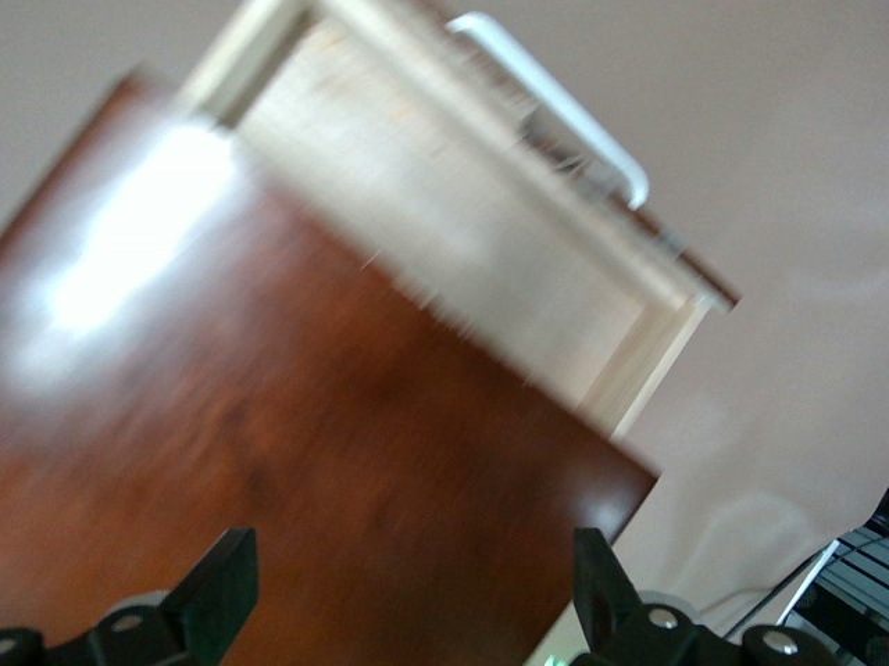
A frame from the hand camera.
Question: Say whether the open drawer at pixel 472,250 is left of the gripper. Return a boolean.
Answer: False

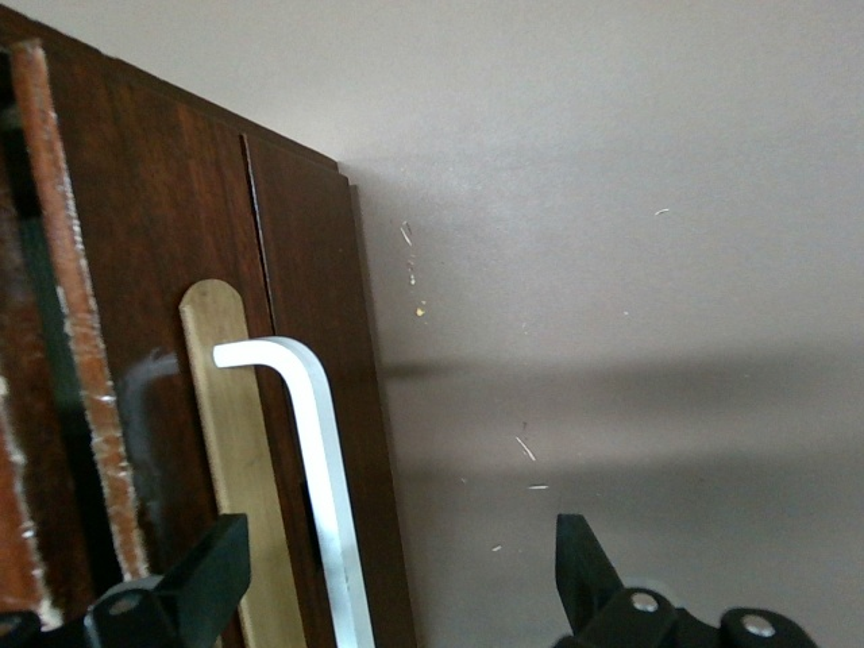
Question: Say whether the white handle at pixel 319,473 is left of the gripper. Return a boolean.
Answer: True

